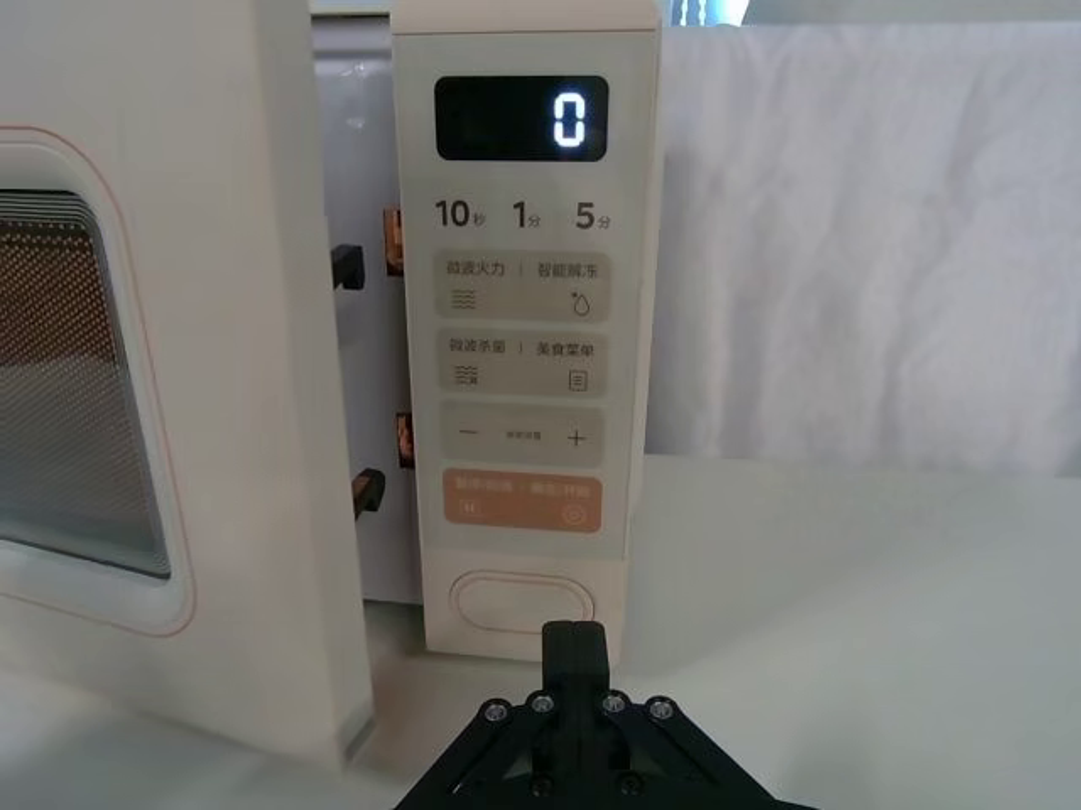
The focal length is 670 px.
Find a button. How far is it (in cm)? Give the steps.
Position in the image: (494, 599)
Edges: (449, 599), (593, 606)
Span in the image = √((593 − 449)² + (606 − 599)²) = 144 px
Actual span ≈ 5.8 cm
Depth = focal length × actual span ÷ span in the image = 670 × 5.8 ÷ 144 = 27.0 cm
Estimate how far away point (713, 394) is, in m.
0.572
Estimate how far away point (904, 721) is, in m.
0.263
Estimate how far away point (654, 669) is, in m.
0.288
